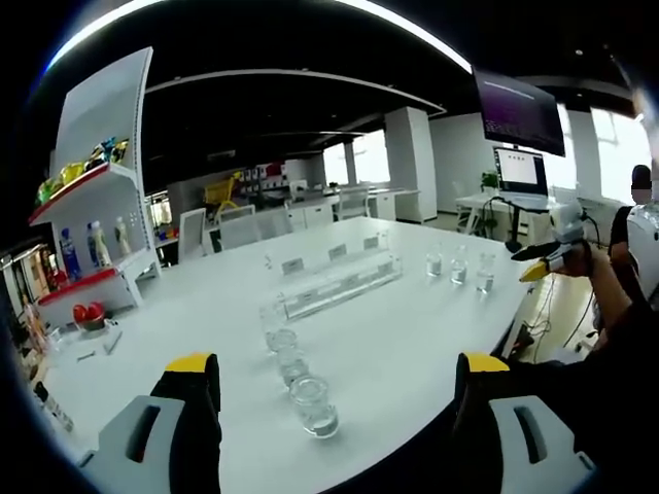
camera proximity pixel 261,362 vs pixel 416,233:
Pixel 261,362
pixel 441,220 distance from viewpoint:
4.383m
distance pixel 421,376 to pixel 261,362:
0.266m
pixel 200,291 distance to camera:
0.633m
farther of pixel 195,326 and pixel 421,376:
Pixel 195,326
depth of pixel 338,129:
5.128m
